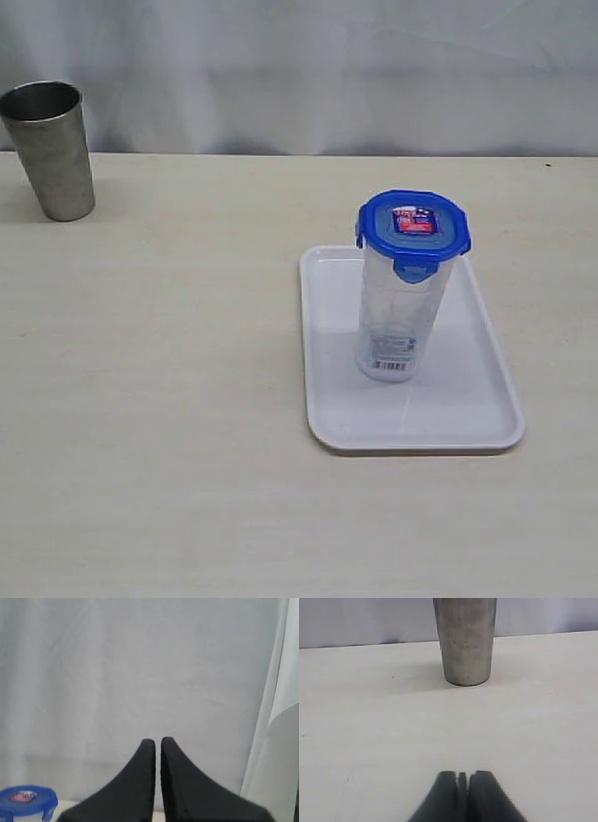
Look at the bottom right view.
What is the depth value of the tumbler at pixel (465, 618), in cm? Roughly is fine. Around 49cm.
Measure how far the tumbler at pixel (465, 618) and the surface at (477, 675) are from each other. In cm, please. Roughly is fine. About 8cm, straight-line.
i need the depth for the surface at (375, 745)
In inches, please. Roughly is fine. About 18in from the camera.
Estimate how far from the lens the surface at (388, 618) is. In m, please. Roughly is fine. Roughly 0.66m.
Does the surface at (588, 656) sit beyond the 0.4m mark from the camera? Yep.
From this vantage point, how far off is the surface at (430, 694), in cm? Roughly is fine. 54cm.
